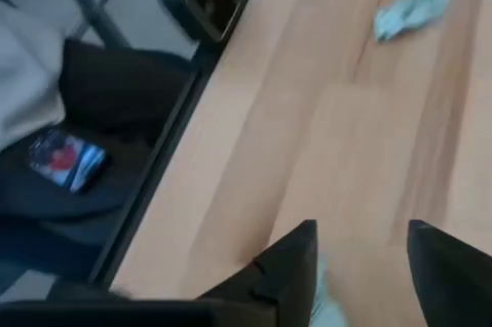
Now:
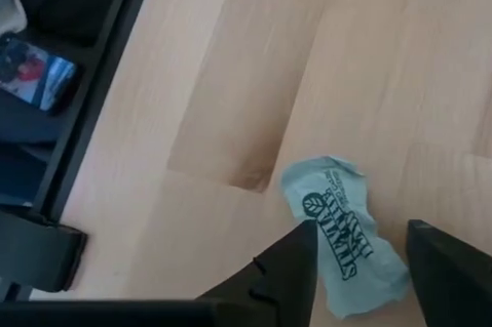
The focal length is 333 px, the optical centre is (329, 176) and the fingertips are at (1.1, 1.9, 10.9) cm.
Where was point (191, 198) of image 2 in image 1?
[207, 273]
